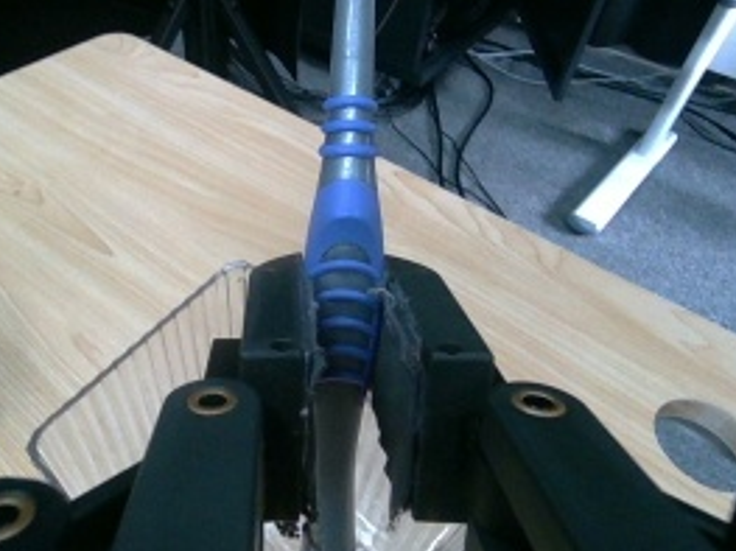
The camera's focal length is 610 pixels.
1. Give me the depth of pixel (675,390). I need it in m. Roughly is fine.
0.34 m.
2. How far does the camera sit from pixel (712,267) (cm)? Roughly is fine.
Its depth is about 141 cm.
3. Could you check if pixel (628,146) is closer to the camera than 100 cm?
no
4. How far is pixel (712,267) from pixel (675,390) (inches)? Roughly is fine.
approx 47 in
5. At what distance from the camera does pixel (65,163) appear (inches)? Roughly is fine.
The depth is 16 in.
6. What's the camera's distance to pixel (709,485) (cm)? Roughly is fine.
31 cm or so.
